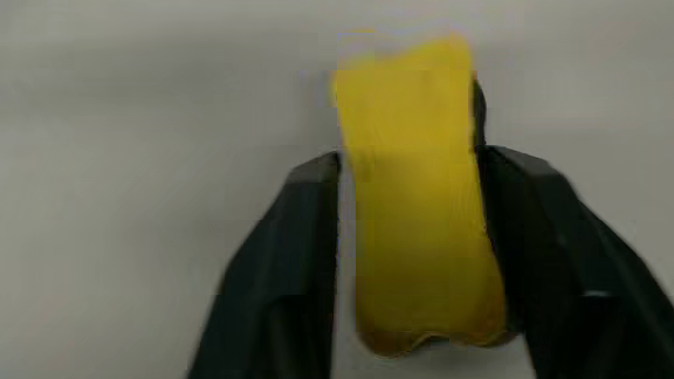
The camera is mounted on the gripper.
Estimate the actual length of the eraser.
A: 3.2 centimeters
B: 5.6 centimeters
C: 1.9 centimeters
D: 1.1 centimeters
B
Could a parallel gripper set to 1 centimeter close around the eraser?
A: Yes
B: No
B
If I'm looking through this camera, how far away is the eraser?
A: 8.8 centimeters
B: 4.5 centimeters
C: 17.2 centimeters
A
